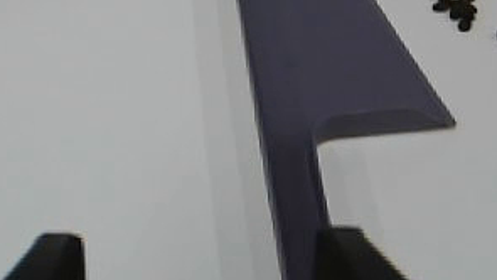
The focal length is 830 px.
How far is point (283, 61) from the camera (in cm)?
41.0
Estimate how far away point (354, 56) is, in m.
0.411
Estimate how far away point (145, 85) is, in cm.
42.1
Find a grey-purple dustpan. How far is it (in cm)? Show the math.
Location: (322, 32)
Edges: (260, 139), (448, 108)
Apparent size = √((448 - 260)² + (139 - 108)²) = 191 px
Real size ≈ 9.2 cm
Distance from the camera = focal length · real size / apparent size = 830 · 9.2 / 191 = 40.0 cm
